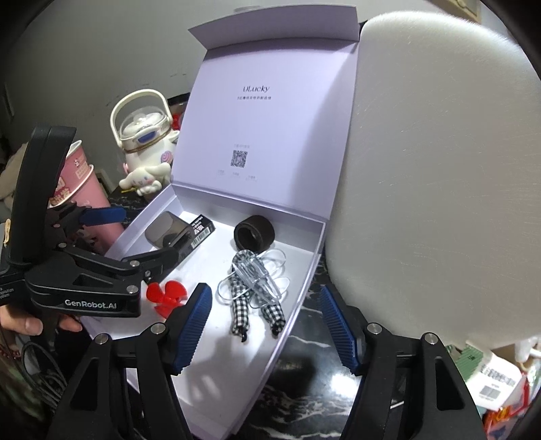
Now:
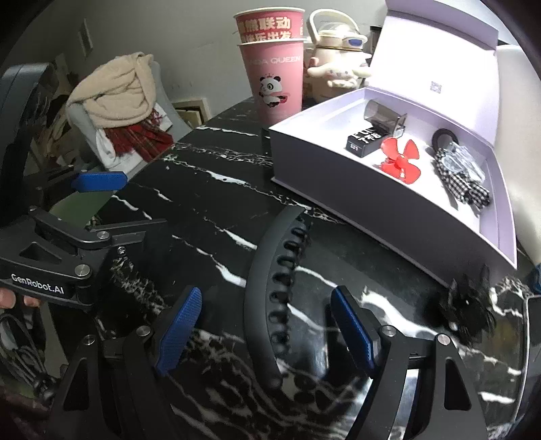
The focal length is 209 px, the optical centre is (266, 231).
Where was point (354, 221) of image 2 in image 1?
hidden
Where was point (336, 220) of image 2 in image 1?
hidden
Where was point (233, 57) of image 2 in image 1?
hidden
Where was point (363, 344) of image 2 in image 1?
on the gripper
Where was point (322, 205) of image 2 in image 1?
hidden
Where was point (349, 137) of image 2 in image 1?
hidden
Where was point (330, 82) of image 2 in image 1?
[138, 191]
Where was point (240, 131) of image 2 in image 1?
hidden
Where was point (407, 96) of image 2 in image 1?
[207, 184]
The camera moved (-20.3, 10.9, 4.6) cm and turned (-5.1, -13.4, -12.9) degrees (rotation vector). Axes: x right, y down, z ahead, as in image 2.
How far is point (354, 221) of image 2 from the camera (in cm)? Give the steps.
Same point in image 1: hidden, so can't triangulate
Depth by eye ≈ 16.0 cm
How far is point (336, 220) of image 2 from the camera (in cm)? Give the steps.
Same point in image 1: hidden, so can't triangulate
Depth by eye ≈ 16.8 cm
